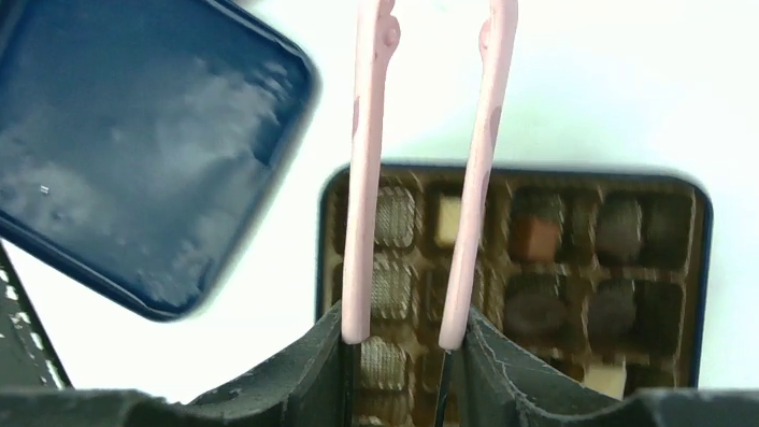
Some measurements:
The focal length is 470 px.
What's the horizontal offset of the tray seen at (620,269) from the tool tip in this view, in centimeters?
right 10.8 centimeters
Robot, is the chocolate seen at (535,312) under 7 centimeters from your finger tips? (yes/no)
no
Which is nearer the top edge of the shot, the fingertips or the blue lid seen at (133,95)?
the blue lid seen at (133,95)
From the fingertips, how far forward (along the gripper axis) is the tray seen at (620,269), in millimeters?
60 millimeters
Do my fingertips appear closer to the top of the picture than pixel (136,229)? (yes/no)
no
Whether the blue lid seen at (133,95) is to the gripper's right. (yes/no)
no
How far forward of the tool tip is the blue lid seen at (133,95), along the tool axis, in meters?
0.167 meters
